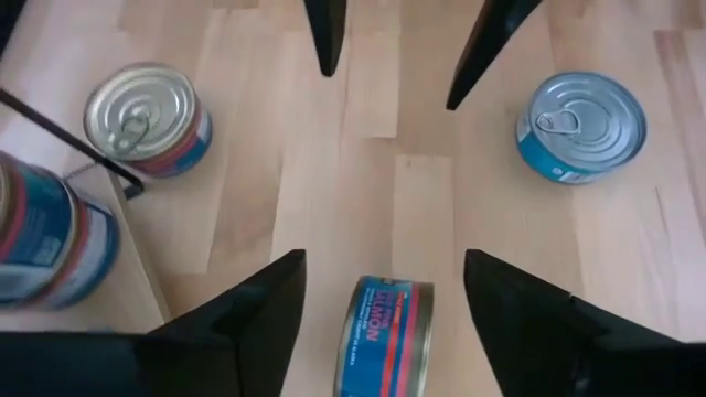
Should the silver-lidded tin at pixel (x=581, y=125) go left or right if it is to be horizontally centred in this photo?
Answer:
left
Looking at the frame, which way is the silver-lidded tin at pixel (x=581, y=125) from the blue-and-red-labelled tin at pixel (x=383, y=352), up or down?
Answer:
up
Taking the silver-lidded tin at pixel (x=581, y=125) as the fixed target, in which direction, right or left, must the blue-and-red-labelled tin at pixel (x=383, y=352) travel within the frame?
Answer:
right
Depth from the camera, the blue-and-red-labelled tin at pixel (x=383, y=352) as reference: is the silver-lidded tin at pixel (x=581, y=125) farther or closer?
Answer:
farther
